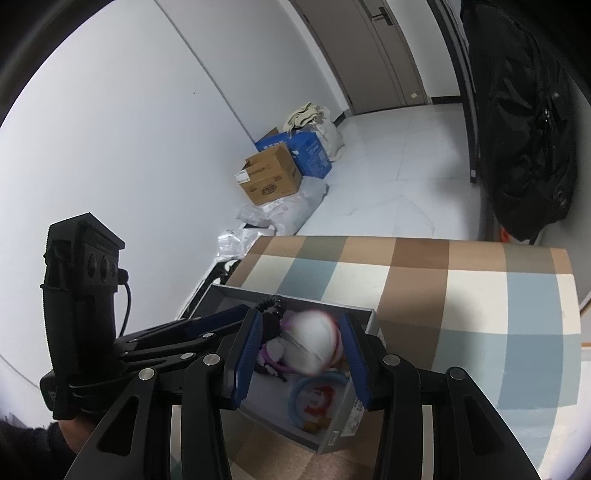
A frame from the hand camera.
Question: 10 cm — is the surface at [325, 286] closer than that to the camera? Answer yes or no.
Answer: no

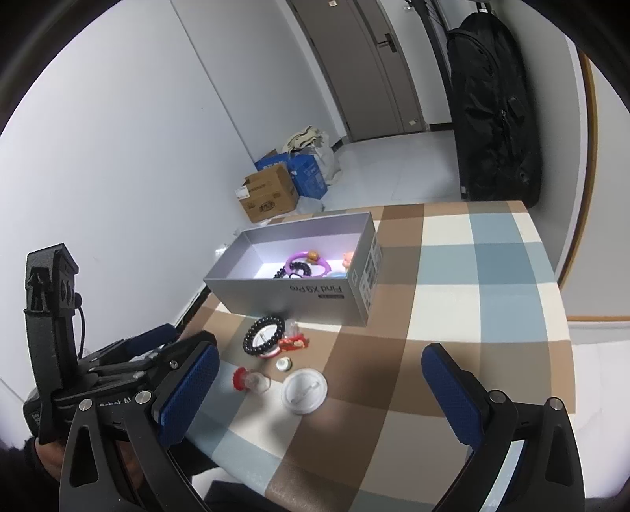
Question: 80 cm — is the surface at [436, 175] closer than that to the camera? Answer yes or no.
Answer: no

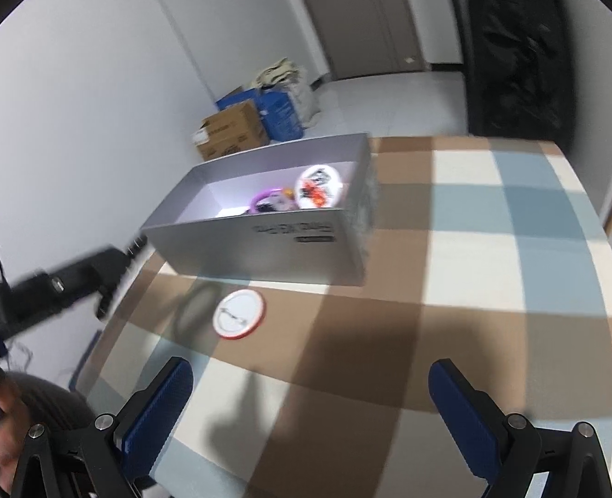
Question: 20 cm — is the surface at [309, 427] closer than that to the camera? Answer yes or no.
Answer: yes

